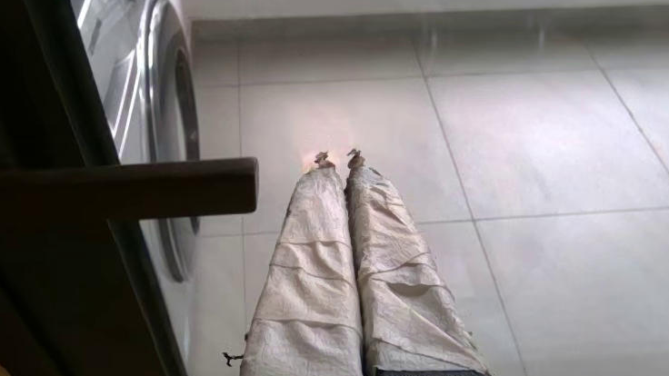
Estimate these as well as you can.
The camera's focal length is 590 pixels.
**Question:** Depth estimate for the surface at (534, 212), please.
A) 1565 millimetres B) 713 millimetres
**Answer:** A)

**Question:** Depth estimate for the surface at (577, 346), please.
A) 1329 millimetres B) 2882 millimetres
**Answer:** A)

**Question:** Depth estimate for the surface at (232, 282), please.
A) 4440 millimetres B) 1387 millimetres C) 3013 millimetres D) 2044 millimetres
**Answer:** B)

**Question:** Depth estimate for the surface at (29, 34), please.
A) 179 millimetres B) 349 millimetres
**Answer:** A)

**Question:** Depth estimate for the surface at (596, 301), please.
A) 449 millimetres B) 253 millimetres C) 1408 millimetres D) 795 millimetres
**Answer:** C)

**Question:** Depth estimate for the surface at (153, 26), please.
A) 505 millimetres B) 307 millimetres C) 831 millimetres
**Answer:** C)

